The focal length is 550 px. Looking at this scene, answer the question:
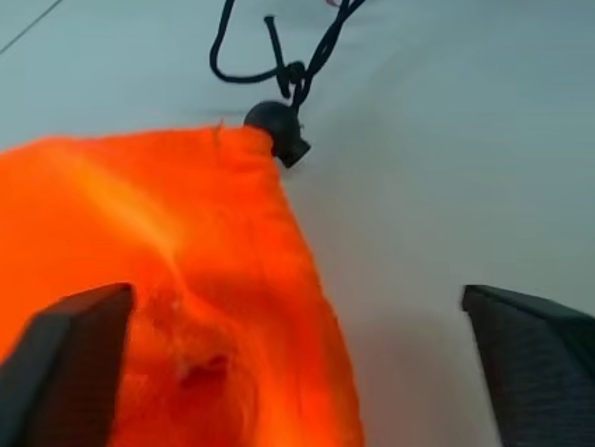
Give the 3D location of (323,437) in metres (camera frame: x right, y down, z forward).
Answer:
(0.005, 0.039, 0.098)

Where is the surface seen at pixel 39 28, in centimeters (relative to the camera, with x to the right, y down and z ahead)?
(-13.1, -9.9, 27.6)

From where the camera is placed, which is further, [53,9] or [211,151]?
[53,9]

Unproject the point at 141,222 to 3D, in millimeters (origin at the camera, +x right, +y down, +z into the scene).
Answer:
(-37, 0, 128)

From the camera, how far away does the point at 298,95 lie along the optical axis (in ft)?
0.645

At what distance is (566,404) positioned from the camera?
0.241ft

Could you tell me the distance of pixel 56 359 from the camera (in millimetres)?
67

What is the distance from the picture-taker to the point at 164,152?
0.142 metres

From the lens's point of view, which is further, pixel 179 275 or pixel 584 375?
pixel 179 275

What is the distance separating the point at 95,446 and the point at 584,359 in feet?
0.228

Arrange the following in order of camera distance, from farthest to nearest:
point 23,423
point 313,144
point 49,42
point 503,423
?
point 49,42 → point 313,144 → point 503,423 → point 23,423

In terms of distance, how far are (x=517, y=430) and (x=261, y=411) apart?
0.044 metres

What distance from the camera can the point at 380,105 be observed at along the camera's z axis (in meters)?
0.193

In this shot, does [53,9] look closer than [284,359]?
No

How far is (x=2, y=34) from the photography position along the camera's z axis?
280mm

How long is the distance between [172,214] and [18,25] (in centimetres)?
22.1

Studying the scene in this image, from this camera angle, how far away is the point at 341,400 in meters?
0.103

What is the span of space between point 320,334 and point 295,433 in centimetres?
2.1

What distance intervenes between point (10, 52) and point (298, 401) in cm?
24.7

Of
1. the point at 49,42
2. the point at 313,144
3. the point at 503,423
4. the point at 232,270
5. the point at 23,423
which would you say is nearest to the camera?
the point at 23,423

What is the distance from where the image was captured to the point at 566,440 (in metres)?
0.073

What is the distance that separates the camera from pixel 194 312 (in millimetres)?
113

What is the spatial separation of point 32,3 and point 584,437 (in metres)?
0.326
